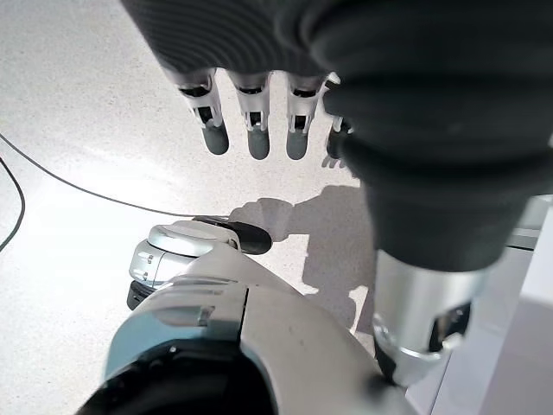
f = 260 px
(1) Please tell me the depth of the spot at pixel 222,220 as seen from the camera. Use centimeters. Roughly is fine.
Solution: 64 centimeters
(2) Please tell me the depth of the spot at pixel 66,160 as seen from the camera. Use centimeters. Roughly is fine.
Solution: 57 centimeters
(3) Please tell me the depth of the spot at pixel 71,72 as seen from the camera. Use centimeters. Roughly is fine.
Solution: 56 centimeters
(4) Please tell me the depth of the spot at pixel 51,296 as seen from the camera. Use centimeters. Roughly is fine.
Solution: 59 centimeters
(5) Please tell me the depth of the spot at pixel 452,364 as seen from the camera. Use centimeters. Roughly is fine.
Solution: 55 centimeters
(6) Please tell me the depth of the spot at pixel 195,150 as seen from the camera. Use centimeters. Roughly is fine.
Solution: 62 centimeters
